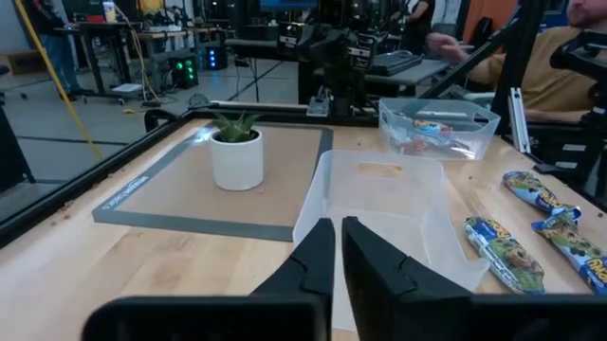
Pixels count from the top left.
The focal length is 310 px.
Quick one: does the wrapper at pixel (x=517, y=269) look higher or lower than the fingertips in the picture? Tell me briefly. The wrapper at pixel (x=517, y=269) is lower in the picture.
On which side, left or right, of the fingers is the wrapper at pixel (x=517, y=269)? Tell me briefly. With respect to the fingers, the wrapper at pixel (x=517, y=269) is located on the right.
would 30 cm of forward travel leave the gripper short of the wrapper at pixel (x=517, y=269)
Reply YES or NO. NO
